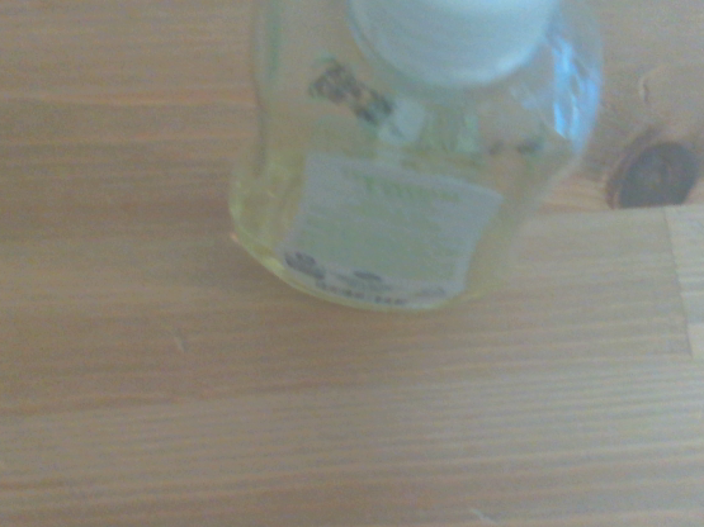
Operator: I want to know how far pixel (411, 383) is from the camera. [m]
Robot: The depth is 0.23 m.
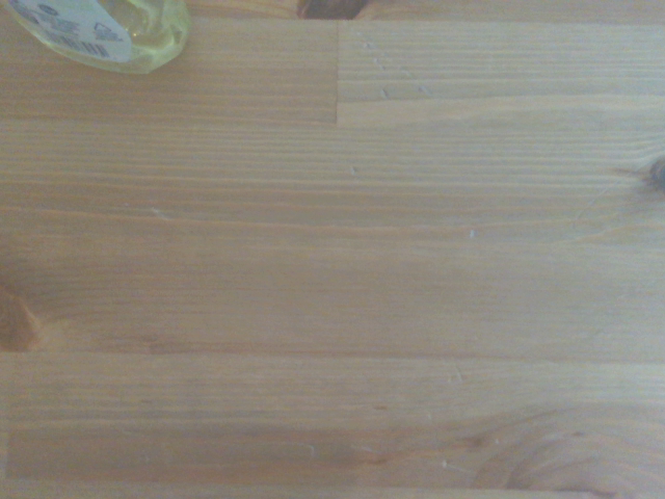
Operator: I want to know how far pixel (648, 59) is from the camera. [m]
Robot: The depth is 0.26 m.
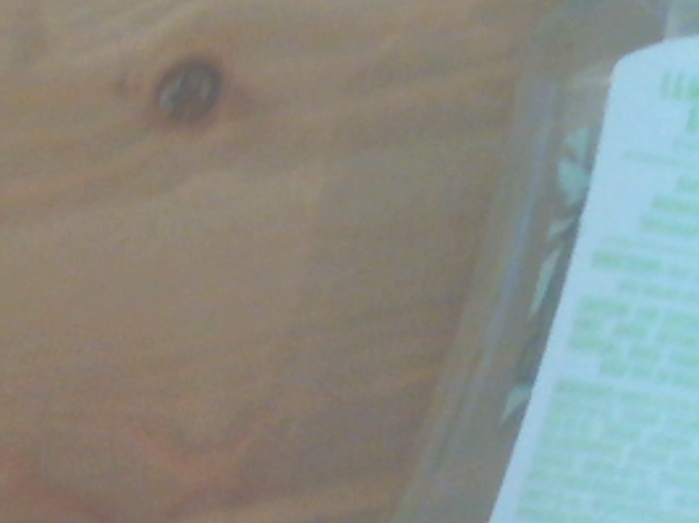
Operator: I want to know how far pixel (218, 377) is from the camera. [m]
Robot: The depth is 0.25 m.
